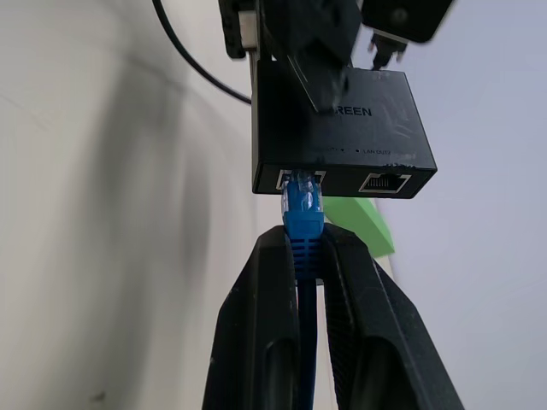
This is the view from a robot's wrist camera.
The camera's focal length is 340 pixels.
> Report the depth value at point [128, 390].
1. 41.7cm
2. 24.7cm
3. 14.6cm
3
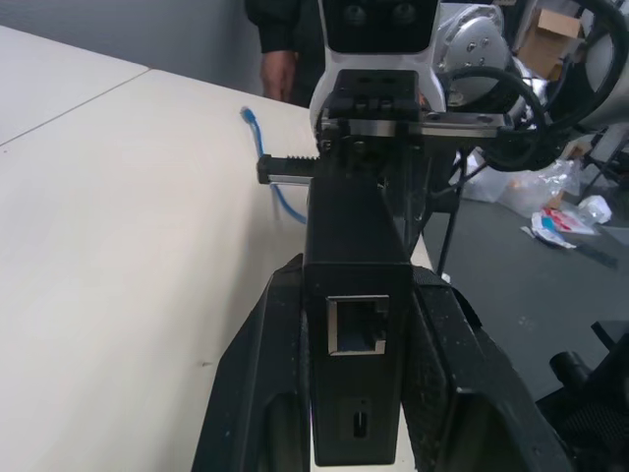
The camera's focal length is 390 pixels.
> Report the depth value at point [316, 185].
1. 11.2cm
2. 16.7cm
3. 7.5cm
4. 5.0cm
1
